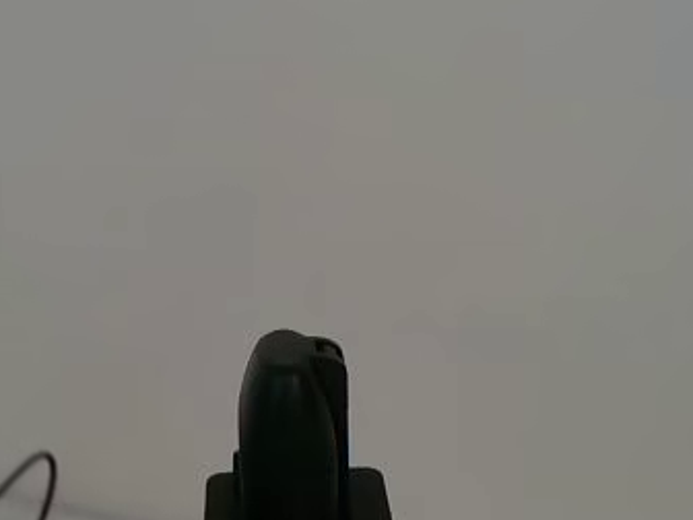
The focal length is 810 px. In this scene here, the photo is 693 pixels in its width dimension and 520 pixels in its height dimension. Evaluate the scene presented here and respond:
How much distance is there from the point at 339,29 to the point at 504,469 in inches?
10.99

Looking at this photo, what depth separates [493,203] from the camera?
46.5 centimetres

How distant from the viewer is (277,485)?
0.149m

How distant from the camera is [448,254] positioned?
47.8 cm

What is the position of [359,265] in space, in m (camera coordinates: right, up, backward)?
(0.007, -0.004, -0.492)

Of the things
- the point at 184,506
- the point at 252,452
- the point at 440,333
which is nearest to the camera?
the point at 252,452

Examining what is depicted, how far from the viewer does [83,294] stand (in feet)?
1.784

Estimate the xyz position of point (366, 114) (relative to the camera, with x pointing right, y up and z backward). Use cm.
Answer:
(1.0, 8.1, -47.0)

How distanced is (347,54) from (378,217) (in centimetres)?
9.3

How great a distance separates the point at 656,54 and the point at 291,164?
200 millimetres

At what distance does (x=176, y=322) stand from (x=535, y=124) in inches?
9.99

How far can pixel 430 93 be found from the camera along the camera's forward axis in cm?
45.9

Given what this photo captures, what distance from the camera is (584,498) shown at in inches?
19.49

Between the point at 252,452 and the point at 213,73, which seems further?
the point at 213,73

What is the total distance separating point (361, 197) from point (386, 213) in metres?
0.017

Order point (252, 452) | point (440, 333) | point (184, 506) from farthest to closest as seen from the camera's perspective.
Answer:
point (184, 506)
point (440, 333)
point (252, 452)

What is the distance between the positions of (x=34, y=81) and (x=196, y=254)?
154 millimetres

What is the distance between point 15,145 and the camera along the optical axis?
0.527 m

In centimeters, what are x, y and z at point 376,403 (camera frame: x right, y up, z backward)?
(1.8, -9.1, -51.3)

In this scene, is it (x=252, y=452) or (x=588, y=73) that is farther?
(x=588, y=73)

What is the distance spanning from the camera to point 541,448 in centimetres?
49.4

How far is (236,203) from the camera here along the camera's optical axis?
0.499 metres

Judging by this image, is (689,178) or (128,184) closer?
(689,178)
